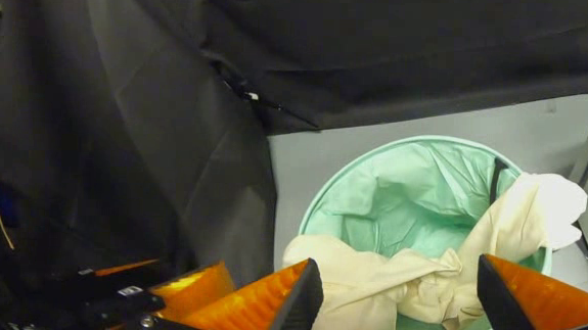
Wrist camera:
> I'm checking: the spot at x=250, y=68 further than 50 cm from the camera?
Yep
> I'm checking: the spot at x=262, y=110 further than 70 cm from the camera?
Yep
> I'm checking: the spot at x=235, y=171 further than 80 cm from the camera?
Yep
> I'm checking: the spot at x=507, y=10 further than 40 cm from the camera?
Yep
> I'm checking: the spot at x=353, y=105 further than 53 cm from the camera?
Yep
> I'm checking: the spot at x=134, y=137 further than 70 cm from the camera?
Yep
